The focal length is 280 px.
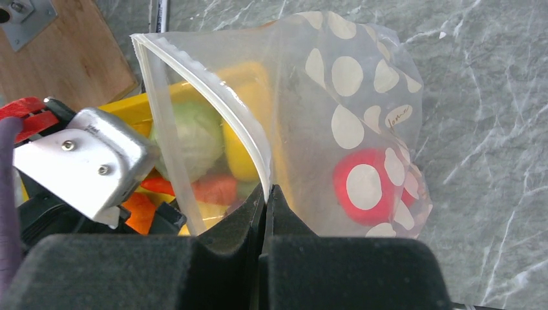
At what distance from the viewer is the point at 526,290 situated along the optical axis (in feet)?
1.015

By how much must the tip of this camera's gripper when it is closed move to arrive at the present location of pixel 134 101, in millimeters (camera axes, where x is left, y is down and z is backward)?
(176, -85, -200)

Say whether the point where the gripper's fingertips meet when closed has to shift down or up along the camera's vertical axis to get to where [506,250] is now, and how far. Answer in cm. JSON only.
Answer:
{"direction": "down", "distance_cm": 9.1}

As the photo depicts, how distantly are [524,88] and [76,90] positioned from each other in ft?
1.980

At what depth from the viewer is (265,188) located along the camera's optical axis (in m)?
0.123

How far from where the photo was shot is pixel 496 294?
315 millimetres

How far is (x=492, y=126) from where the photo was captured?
1.050ft

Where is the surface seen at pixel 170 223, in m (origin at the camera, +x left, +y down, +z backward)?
(0.074, 0.047, -0.190)

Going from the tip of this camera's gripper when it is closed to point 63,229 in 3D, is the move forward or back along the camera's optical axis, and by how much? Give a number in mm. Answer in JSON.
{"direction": "forward", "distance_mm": 29}

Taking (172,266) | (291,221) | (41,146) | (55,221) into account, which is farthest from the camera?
(55,221)

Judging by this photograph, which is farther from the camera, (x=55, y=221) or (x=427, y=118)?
(x=427, y=118)

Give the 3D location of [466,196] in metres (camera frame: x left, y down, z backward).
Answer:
(-0.218, 0.049, -0.324)

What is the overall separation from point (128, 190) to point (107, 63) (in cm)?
35.8

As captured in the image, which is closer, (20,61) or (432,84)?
(432,84)

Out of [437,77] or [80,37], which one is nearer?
[437,77]

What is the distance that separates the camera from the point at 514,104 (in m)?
0.316

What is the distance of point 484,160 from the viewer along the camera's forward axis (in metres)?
0.321

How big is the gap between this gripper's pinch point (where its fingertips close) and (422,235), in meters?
0.265

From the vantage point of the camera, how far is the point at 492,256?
1.040 ft

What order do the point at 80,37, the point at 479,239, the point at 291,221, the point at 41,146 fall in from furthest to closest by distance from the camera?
the point at 80,37
the point at 479,239
the point at 41,146
the point at 291,221

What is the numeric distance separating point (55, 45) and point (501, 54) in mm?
626

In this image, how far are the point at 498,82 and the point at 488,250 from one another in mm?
193

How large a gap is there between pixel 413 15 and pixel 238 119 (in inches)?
12.81

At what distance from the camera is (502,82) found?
0.319 metres

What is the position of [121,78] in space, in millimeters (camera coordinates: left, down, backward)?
(234, -112, -413)

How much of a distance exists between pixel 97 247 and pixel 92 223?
18.0 cm

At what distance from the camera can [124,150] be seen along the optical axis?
0.458 feet
